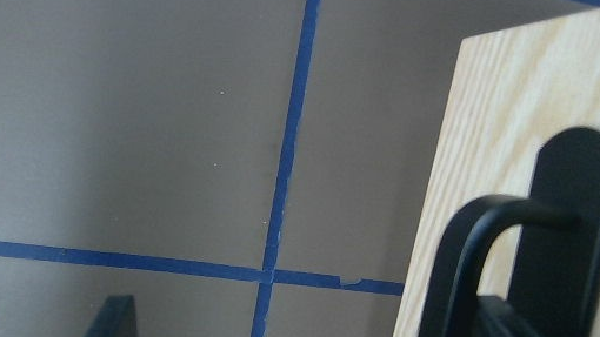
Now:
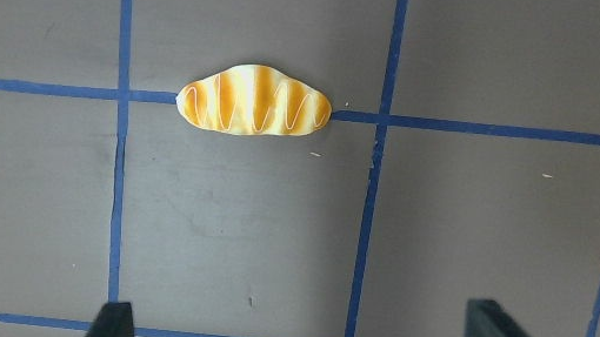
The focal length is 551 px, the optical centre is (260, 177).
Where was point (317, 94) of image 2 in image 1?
out of view
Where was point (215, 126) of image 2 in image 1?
out of view
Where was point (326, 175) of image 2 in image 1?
out of view
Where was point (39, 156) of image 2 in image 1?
out of view
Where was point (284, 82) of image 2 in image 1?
out of view
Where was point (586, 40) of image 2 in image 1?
[181, 139]
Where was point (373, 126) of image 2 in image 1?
out of view
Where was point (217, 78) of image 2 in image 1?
out of view
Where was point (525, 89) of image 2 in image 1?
[103, 201]
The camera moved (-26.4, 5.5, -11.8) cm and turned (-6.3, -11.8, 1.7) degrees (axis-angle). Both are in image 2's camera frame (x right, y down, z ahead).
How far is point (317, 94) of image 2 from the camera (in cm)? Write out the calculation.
In image 1: out of view, so can't triangulate
Estimated depth ≈ 47.9 cm
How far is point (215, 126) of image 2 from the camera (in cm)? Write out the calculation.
In image 1: out of view, so can't triangulate
Estimated depth ≈ 47.5 cm
